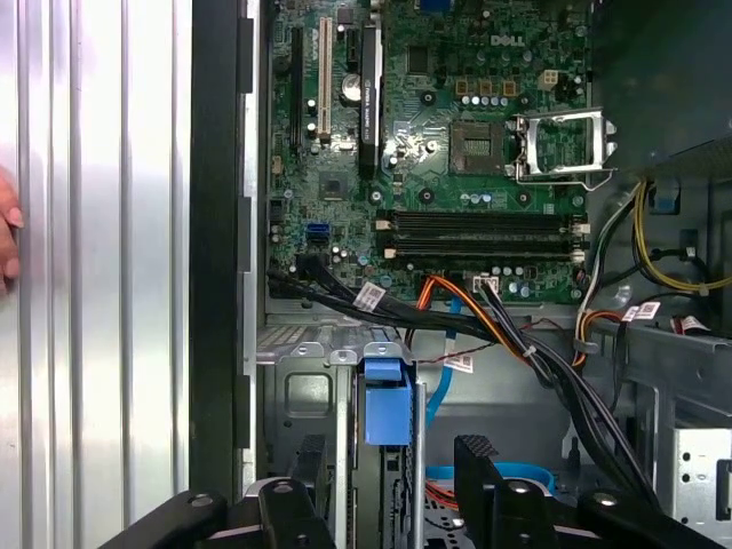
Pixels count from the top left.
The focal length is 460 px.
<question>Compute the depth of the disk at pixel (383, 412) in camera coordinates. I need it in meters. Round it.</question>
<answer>0.21 m.</answer>
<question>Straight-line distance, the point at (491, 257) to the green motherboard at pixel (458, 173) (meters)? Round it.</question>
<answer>0.07 m.</answer>
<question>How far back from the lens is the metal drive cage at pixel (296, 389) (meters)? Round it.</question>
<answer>0.36 m.</answer>
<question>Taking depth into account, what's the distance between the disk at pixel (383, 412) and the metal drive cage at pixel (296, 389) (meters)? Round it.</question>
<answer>0.17 m.</answer>
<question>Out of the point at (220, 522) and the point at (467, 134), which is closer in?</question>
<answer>The point at (220, 522).</answer>
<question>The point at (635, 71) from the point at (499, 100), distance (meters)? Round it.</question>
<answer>0.09 m.</answer>
